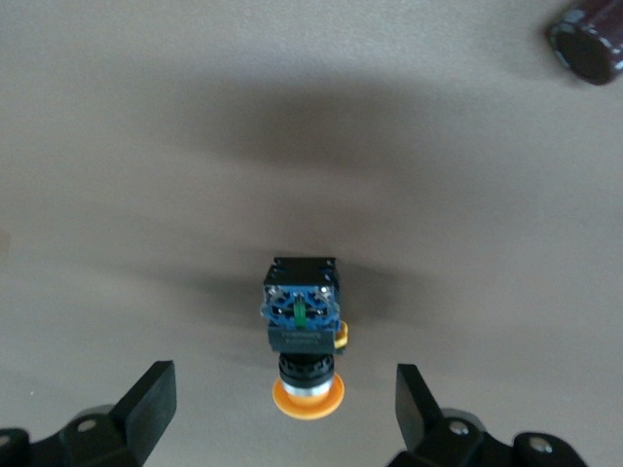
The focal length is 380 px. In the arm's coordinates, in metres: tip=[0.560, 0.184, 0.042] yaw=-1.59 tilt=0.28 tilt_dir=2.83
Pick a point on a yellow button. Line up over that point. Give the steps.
Yellow button: at (304, 336)
Where the gripper would land: (294, 343)
Offset right in the image ≈ 0.005 m
Offset up in the image ≈ 0.004 m
Image right, in the arm's axes = (cos(yaw), sin(yaw)) = (cos(-1.59), sin(-1.59)) = (-0.019, -1.000)
Image up, in the arm's axes = (-sin(yaw), cos(yaw)) = (1.000, -0.019)
Move = offset right * image right + offset up * image up = 0.005 * (-0.019, -1.000) + 0.004 * (1.000, -0.019) = (0.004, -0.005) m
New position = tip + move = (0.560, 0.184) + (0.004, -0.005) = (0.564, 0.179) m
Length of the move = sqrt(0.004^2 + (-0.005)^2) = 0.006 m
Lined up to begin with (within 0.02 m)? 0.006 < 0.02, so yes
